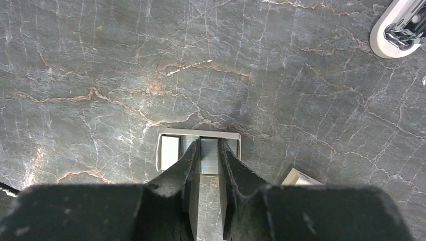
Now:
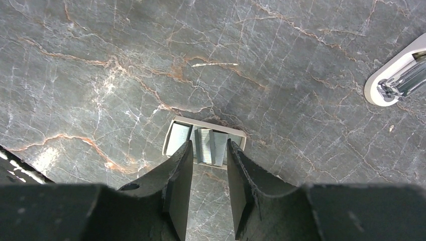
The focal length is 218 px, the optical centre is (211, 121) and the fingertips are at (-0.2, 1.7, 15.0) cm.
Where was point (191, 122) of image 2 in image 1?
[179, 133]
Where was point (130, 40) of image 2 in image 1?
[103, 68]
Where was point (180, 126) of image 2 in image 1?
[169, 138]
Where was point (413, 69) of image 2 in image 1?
out of view
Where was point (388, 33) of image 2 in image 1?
out of view
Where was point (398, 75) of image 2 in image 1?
[408, 13]
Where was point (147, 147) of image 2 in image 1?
[148, 168]
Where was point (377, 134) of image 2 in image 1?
[406, 92]
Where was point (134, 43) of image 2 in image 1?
[106, 69]
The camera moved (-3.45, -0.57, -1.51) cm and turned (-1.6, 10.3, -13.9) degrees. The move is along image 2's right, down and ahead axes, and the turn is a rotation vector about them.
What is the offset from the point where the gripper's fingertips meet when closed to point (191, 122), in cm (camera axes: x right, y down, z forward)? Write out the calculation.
Same point in image 1: (179, 133)
Lens distortion: small
Without the rotation = (179, 133) rotated by (1.6, -10.3, 13.9) degrees = (137, 114)
Parallax in x = 137 - 191 = -54 px
Pixels from centre = 137 - 211 = -74 px
Depth = (focal length * move right - pixels from centre * move ahead) / parallax = (218 * (-3.45) - (-74) * (-1.51)) / (-54) = (-752.1 - 111.74) / (-54) = -863.84 / (-54) = 16.0 cm
Right of the camera = (x - centre x) * depth / focal length = (191 - 211) * 16.0 / 218 = -1.5 cm
Down from the camera = (y - centre y) * depth / focal length = (122 - 121) * 16.0 / 218 = 0.1 cm
From the fingertips = (right, down, depth) - fingertips = (-1.5, 0.1, 16.0) - (-0.2, 1.7, 15.0) = (-1.3, -1.6, 1.0) cm
Is that point where the fingertips would close? no
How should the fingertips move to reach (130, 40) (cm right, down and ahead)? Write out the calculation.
Same point in image 1: (103, 68)
Lens distortion: small
Without the rotation = (103, 68) rotated by (1.6, -10.3, 13.9) degrees = (67, 23)
Parallax in x = 67 - 130 = -63 px
Pixels from centre = 67 - 211 = -144 px
Depth = (focal length * move right - pixels from centre * move ahead) / parallax = (218 * (-3.45) - (-144) * (-1.51)) / (-63) = (-752.1 - 217.44) / (-63) = -969.54 / (-63) = 15.4 cm
Right of the camera = (x - centre x) * depth / focal length = (130 - 211) * 15.4 / 218 = -5.7 cm
Down from the camera = (y - centre y) * depth / focal length = (40 - 121) * 15.4 / 218 = -5.7 cm
From the fingertips = (right, down, depth) - fingertips = (-5.7, -5.7, 15.4) - (-0.2, 1.7, 15.0) = (-5.5, -7.4, 0.4) cm
Is that point where the fingertips would close? no
